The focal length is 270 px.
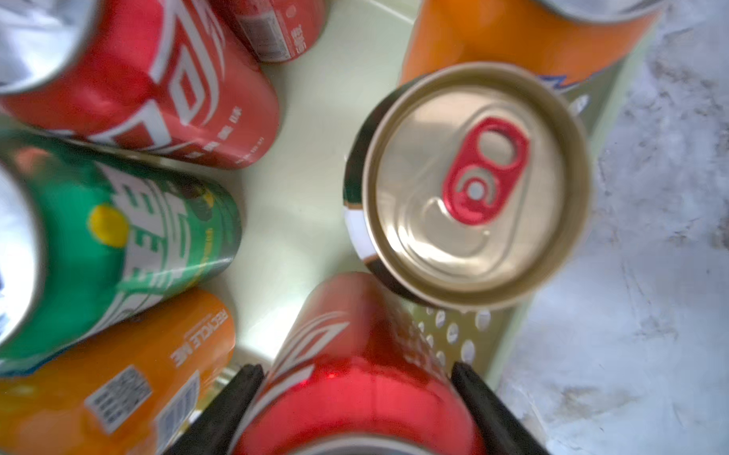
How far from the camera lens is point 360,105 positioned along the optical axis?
0.567ft

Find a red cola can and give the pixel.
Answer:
(354,384)

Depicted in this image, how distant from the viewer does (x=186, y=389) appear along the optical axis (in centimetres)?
12.0

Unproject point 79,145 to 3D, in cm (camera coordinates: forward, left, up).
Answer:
(8.3, 9.1, 2.4)

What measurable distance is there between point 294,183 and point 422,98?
0.126 metres

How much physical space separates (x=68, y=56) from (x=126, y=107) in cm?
1.4

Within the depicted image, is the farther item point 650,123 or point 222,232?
point 650,123

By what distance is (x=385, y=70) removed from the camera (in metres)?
0.171

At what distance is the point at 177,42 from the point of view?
76 millimetres

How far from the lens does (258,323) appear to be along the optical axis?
182mm

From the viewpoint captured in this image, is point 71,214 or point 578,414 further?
point 578,414

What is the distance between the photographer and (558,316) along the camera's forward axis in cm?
19.0

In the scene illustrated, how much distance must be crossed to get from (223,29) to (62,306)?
0.101m

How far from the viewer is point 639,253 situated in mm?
188

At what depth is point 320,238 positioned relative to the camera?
0.587 ft

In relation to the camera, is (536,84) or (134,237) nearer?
(536,84)

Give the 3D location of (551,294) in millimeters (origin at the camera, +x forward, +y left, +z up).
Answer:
(188, -129, -43)

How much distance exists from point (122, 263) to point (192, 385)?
0.074m
